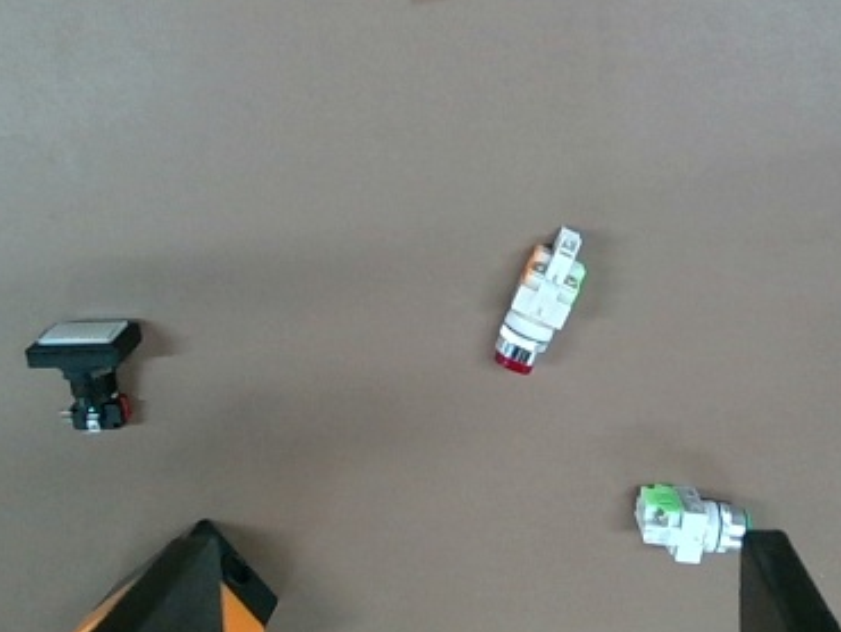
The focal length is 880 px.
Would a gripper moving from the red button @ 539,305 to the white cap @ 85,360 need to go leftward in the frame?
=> Yes
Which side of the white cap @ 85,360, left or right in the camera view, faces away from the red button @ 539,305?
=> Left
